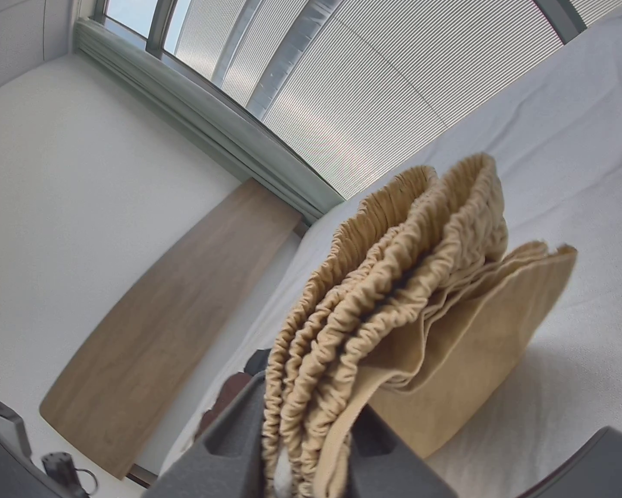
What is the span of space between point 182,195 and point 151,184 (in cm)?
17.9

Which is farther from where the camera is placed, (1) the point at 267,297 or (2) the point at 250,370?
(1) the point at 267,297

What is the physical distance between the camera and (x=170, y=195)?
1.017m

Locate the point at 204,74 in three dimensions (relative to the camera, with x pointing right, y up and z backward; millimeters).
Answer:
(-625, 1062, -1064)

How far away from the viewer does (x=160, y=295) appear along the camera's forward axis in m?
0.758

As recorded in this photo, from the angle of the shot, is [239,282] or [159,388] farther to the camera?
[239,282]

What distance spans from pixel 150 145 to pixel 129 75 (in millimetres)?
569

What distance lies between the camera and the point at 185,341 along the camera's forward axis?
2.421ft

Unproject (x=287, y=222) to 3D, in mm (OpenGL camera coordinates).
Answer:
(-132, 154, -1267)

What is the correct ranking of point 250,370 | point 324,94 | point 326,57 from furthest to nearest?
point 324,94, point 326,57, point 250,370

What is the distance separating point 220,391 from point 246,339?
342 mm

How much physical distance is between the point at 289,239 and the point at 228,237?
356 millimetres

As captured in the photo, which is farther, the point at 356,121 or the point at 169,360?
the point at 356,121

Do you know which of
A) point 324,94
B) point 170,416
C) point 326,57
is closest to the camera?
point 170,416

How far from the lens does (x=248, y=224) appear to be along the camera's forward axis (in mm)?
1128

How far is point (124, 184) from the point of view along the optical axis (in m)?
0.885

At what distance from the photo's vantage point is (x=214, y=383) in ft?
2.241

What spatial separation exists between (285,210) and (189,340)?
2.802 feet

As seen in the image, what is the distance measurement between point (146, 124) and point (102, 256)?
89.9 cm

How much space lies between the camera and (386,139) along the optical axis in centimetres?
96.4

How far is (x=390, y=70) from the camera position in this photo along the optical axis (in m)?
0.762

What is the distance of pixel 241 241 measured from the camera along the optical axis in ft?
3.481

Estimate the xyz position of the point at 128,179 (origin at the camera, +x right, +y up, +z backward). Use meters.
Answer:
(-0.924, 0.364, -0.906)
